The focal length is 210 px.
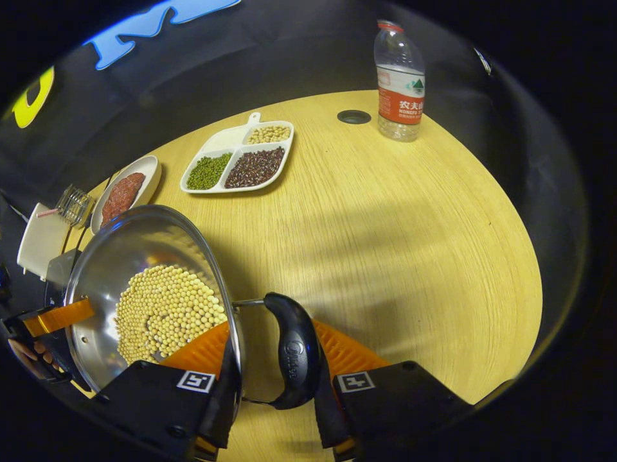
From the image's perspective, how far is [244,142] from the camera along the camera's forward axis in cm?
26.6

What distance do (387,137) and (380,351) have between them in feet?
0.933

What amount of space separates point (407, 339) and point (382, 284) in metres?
0.058

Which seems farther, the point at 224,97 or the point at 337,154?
the point at 224,97

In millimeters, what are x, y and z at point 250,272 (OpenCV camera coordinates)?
(-53, 43, 180)

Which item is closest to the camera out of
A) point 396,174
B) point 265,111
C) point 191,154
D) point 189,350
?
point 189,350

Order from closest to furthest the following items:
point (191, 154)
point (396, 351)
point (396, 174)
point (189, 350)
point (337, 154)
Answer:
1. point (189, 350)
2. point (396, 351)
3. point (396, 174)
4. point (337, 154)
5. point (191, 154)

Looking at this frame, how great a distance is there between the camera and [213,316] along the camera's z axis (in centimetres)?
15.9

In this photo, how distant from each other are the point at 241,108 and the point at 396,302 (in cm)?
48.0

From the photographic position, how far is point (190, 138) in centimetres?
35.6

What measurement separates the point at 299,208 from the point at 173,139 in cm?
42.2

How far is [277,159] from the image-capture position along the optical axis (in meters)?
0.235

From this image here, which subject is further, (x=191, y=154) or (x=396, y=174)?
(x=191, y=154)

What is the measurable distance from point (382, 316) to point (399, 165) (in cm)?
18.8

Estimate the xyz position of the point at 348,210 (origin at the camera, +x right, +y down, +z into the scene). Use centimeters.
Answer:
(3.9, -2.2, 19.8)

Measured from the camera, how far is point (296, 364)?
0.082m

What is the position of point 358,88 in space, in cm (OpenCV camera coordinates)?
(13.4, -37.0, 35.8)

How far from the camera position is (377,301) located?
150mm

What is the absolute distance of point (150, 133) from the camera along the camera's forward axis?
13.26 inches

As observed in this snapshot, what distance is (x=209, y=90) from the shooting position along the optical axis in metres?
0.300

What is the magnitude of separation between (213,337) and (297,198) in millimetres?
168

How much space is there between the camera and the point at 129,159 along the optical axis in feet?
1.210

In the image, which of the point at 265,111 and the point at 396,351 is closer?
the point at 396,351
